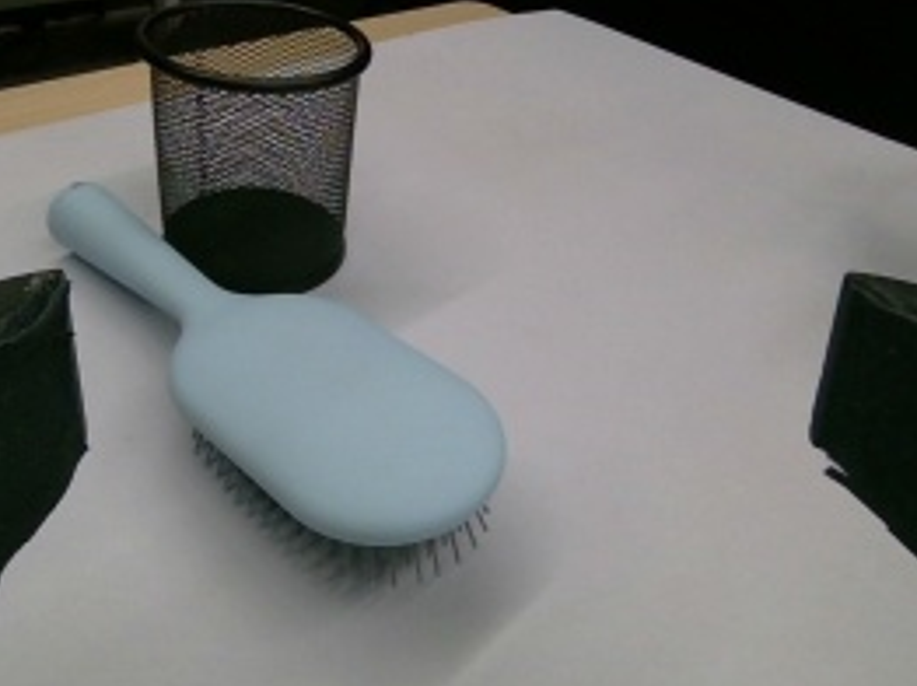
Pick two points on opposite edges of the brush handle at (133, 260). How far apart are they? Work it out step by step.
Real size: about 2.5 cm
Edge pixels: (117, 280), (157, 232)
Apparent size = sqrt((157 - 117)^2 + (280 - 232)^2) = 62 px
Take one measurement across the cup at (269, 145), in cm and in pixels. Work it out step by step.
Real size: about 7.6 cm
Edge pixels: (155, 145), (351, 145)
Apparent size = 351 - 155 = 196 px
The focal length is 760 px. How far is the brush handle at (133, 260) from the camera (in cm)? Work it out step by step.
Distance from the camera = focal length * real size / apparent size = 760 * 2.5 / 62 = 30.6 cm
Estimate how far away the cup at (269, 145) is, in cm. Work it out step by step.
Distance from the camera = focal length * real size / apparent size = 760 * 7.6 / 196 = 29.5 cm
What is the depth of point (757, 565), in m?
0.249
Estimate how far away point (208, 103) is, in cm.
26.9
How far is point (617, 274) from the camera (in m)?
0.371
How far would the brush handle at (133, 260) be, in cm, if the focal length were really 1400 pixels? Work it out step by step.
Distance from the camera = focal length * real size / apparent size = 1400 * 2.5 / 62 = 56.5 cm
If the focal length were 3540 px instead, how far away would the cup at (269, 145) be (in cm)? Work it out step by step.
Distance from the camera = focal length * real size / apparent size = 3540 * 7.6 / 196 = 137.3 cm
